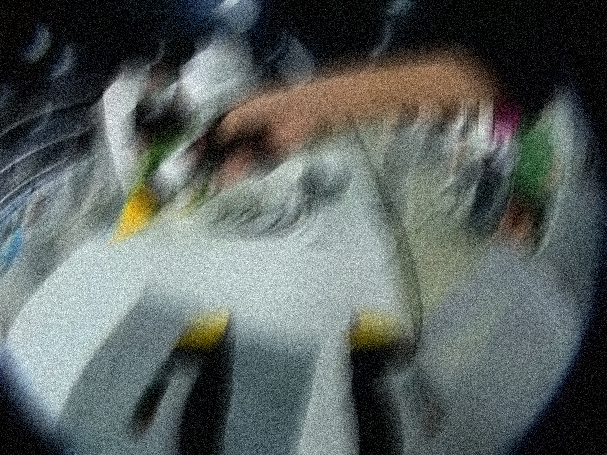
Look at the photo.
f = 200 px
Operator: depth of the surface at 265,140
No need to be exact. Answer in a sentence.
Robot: Looking through the camera, the surface at 265,140 is about 17 cm away.
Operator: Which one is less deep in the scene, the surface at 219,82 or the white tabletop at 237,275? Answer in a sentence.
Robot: Looking at the surface at 219,82 and the white tabletop at 237,275, the camera sits closer to the surface at 219,82.
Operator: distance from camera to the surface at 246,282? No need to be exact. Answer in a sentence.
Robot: From the lens, the surface at 246,282 is about 33 cm away.
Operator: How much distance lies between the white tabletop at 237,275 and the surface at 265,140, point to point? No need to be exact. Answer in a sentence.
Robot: The 3D distance between the white tabletop at 237,275 and the surface at 265,140 comes to 25 cm.
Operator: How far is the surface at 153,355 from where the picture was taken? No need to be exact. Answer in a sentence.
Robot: The range from the camera to the surface at 153,355 is 19 cm.
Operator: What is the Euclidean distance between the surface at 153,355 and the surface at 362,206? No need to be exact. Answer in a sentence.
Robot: distance from the surface at 153,355 to the surface at 362,206 is roughly 60 cm
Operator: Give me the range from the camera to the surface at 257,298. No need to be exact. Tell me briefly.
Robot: The depth of the surface at 257,298 is 29 cm.
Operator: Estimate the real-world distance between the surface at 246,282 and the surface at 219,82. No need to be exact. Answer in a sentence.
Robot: As the crow flies, the surface at 246,282 to the surface at 219,82 is 30 cm.
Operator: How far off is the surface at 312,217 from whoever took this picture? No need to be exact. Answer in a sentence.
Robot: As far as I can tell, the surface at 312,217 is 43 cm from the camera.
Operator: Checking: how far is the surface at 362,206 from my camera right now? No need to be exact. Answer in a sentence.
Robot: The range from the camera to the surface at 362,206 is 56 cm.
